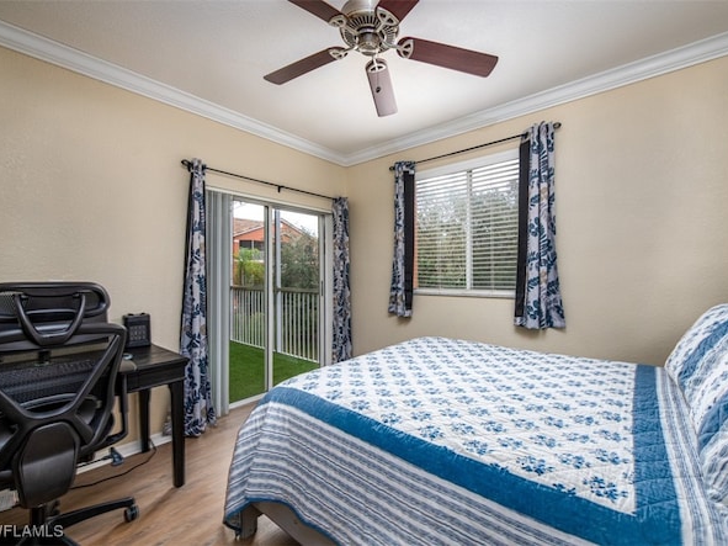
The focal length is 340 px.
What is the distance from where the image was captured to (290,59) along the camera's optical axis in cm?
223

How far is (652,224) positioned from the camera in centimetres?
224

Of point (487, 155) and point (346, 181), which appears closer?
point (487, 155)

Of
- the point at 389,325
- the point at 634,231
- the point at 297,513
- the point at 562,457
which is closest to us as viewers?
the point at 562,457

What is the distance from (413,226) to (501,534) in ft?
9.14

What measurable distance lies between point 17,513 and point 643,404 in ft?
10.1

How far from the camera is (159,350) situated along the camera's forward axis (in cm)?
229

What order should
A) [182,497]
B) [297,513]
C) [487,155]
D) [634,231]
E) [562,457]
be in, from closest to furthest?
[562,457], [297,513], [182,497], [634,231], [487,155]

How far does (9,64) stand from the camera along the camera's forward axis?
1.99m

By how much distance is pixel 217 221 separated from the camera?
118 inches

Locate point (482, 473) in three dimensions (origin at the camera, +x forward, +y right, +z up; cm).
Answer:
(98, 35, -58)

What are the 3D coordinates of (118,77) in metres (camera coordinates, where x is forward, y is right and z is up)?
(2.34, -1.68, 1.34)

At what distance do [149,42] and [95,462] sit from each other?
268cm

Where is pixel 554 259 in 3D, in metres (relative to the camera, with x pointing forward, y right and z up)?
(2.58, 1.47, 0.10)

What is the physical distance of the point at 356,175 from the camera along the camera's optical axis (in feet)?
13.1

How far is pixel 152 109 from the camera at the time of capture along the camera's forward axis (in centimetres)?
254

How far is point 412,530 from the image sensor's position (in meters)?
1.03

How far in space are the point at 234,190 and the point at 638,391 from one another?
3.11 meters

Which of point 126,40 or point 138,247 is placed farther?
point 138,247

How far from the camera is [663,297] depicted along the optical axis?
2201mm

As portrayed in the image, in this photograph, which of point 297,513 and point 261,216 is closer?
point 297,513

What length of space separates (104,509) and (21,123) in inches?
86.7

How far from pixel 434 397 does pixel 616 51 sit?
8.04 ft
